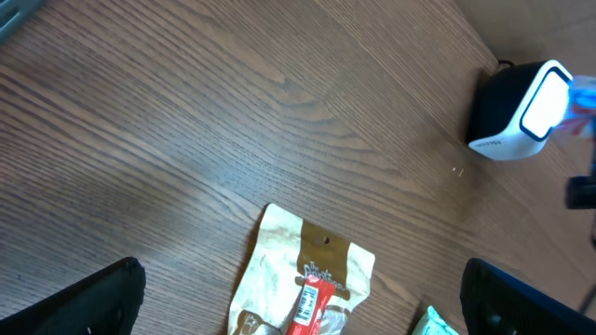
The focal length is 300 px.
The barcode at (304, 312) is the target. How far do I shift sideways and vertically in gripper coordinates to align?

Move 0.6 cm right and 16.2 cm down.

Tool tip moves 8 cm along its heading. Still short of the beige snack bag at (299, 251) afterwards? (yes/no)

Yes.

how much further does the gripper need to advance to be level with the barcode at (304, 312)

Estimated 11.4 cm.

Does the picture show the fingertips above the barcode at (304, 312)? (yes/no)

Yes.

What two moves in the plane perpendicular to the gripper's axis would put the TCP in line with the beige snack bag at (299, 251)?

It's 0.1 cm right and 12.4 cm down.

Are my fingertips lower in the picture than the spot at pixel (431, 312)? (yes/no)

No.

